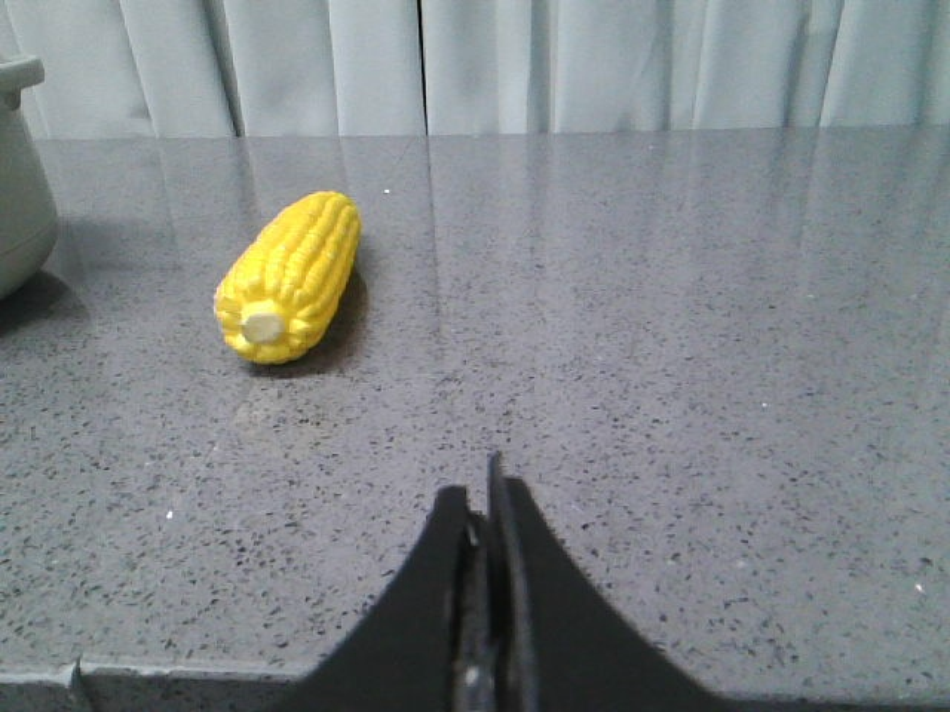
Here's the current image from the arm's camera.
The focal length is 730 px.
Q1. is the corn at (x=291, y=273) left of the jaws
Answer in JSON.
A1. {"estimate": true}

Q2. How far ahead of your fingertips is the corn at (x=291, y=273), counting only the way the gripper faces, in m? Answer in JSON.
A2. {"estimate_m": 0.197}

